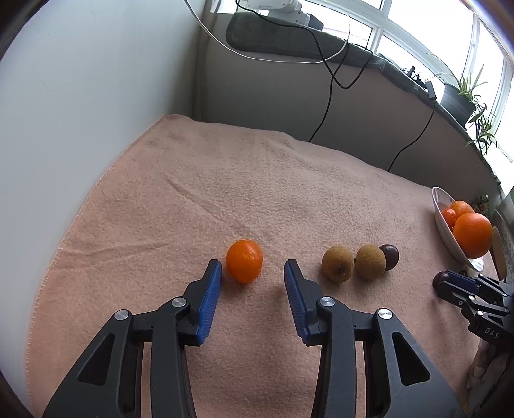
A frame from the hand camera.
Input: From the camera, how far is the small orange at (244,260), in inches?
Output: roughly 4.5 in
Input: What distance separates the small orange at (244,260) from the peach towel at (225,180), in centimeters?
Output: roughly 9.4 cm
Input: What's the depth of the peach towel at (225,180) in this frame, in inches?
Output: roughly 7.2 in
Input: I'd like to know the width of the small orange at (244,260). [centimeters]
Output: roughly 2.3 cm
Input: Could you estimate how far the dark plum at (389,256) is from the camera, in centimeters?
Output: roughly 14.1 cm
